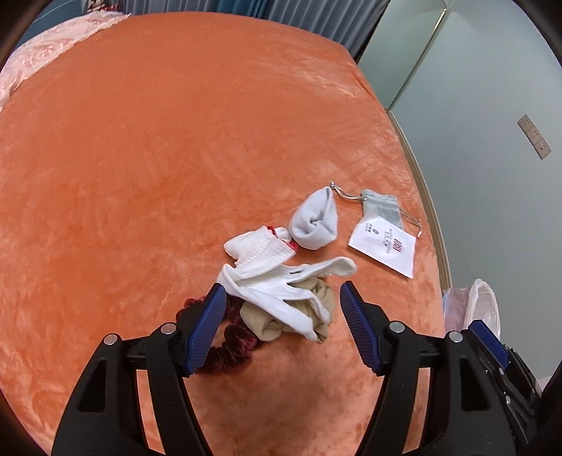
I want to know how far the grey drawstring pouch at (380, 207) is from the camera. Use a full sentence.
The range from the camera to the grey drawstring pouch at (380, 207) is 11.5 in.
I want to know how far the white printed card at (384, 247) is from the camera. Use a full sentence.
The range from the camera to the white printed card at (384, 247) is 10.1 in.
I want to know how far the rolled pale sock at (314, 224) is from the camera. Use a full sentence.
The range from the camera to the rolled pale sock at (314, 224) is 7.9 in.
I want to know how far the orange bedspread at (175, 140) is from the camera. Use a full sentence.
The range from the camera to the orange bedspread at (175, 140) is 10.0 in.
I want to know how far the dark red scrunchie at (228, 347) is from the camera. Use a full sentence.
The range from the camera to the dark red scrunchie at (228, 347) is 6.3 in.
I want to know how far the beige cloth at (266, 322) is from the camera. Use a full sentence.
The range from the camera to the beige cloth at (266, 322) is 6.0 in.
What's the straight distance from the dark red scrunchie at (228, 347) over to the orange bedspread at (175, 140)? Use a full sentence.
The real-world distance between the dark red scrunchie at (228, 347) and the orange bedspread at (175, 140) is approximately 10.3 in.
